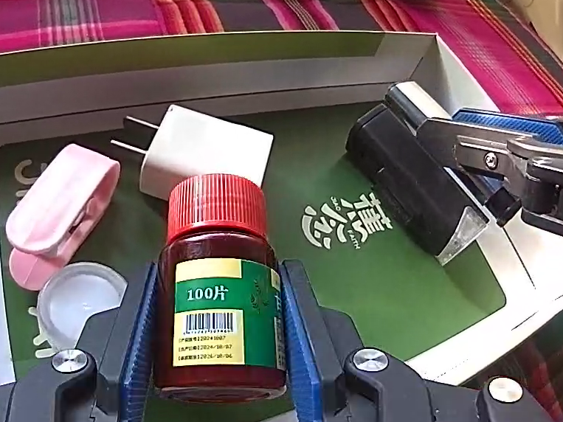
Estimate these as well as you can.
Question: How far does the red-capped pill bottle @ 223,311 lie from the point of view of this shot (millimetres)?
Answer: 95 millimetres.

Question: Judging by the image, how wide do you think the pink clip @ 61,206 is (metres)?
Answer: 0.022 metres.

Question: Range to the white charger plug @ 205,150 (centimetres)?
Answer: 15.2 centimetres.

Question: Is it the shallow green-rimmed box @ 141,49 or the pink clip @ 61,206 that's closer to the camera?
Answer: The pink clip.

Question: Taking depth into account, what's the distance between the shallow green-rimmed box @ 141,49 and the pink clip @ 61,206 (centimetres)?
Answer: 6.9 centimetres.

